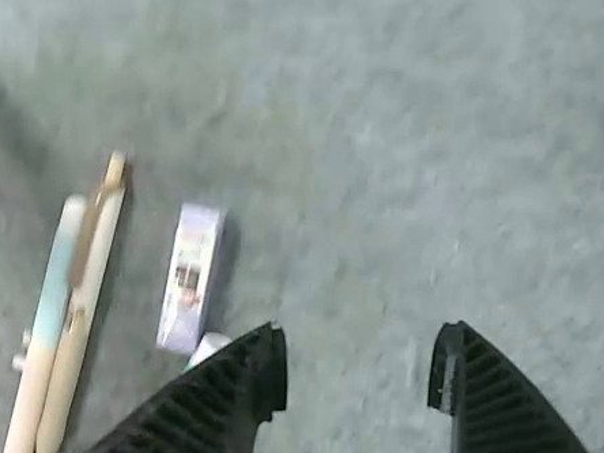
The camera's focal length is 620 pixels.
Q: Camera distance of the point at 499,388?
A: Roughly 104 mm
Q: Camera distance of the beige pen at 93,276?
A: Roughly 257 mm
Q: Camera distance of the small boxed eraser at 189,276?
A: Roughly 247 mm
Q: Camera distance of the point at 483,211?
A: Roughly 249 mm
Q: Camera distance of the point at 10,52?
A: Roughly 259 mm
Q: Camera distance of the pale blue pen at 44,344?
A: Roughly 263 mm
